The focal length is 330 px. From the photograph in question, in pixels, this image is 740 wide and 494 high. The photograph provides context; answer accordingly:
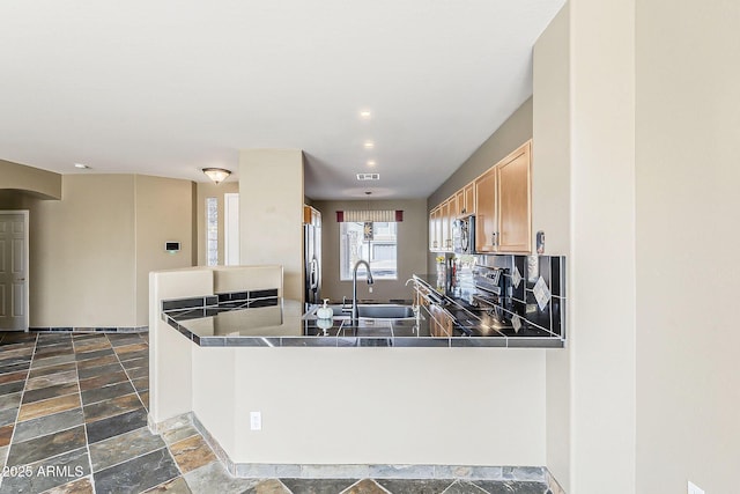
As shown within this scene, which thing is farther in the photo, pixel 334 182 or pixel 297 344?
pixel 334 182

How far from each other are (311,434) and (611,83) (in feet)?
8.09

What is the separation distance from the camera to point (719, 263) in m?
1.21

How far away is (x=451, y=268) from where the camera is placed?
4.02 meters

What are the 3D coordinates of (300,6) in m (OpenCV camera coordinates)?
(-0.34, -1.16, 1.61)

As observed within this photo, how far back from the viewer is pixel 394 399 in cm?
204

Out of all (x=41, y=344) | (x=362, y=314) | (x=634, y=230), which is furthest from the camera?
(x=41, y=344)

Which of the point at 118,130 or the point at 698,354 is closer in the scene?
the point at 698,354

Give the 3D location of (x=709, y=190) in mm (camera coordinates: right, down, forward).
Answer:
(1265, -211, 1245)

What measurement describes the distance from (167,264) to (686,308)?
641cm

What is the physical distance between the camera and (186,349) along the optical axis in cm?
257

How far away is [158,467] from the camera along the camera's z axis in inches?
82.9

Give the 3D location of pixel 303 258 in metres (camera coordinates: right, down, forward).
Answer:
(-0.78, 0.14, 3.92)

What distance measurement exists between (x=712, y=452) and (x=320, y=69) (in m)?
2.65

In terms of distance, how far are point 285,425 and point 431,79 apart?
244 cm

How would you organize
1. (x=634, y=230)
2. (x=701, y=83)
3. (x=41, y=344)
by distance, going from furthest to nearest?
1. (x=41, y=344)
2. (x=634, y=230)
3. (x=701, y=83)

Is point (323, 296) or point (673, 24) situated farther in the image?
point (323, 296)

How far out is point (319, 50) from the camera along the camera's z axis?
1954mm

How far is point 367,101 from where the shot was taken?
8.58 ft

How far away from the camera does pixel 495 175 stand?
2.76 metres

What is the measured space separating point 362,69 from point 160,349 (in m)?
2.45

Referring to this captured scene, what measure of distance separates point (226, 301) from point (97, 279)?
4167 mm

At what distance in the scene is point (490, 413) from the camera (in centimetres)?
201
